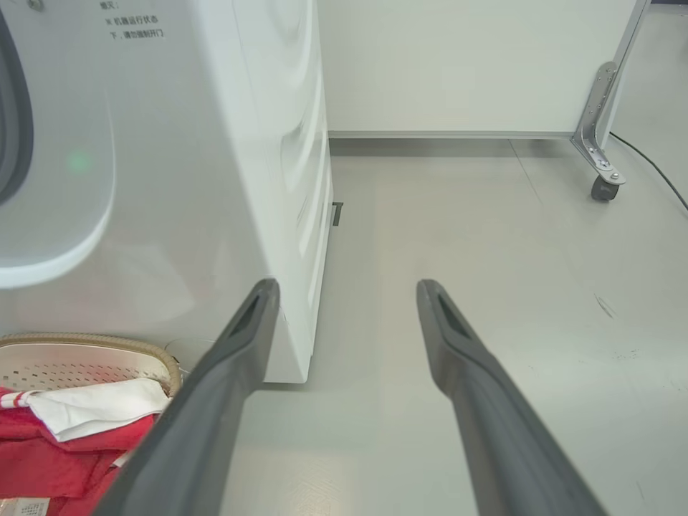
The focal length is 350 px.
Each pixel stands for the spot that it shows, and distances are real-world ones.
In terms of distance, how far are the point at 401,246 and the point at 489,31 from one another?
46.9cm

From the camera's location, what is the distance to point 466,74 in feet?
2.604

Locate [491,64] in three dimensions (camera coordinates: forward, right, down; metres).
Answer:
(0.777, 0.313, -0.410)

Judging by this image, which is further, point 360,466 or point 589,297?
point 589,297

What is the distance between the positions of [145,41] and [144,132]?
5.4 centimetres

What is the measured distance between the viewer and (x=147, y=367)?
1.263ft

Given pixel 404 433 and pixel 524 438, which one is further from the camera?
pixel 404 433

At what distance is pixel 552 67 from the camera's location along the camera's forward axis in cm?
77.0

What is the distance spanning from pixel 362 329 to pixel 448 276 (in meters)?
0.194

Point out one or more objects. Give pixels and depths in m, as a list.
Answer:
- machine (198, 179): 0.244 m
- caster wheel (603, 188): 0.760 m

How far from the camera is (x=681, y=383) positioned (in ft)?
1.521

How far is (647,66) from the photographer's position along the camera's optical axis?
58.00 inches

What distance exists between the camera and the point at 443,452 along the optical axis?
16.35 inches

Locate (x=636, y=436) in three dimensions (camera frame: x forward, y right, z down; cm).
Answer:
(41.6, 36.4, 22.2)

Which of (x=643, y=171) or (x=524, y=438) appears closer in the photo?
(x=524, y=438)

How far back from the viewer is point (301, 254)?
445 millimetres

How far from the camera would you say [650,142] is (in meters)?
0.972

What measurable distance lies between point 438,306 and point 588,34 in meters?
0.903
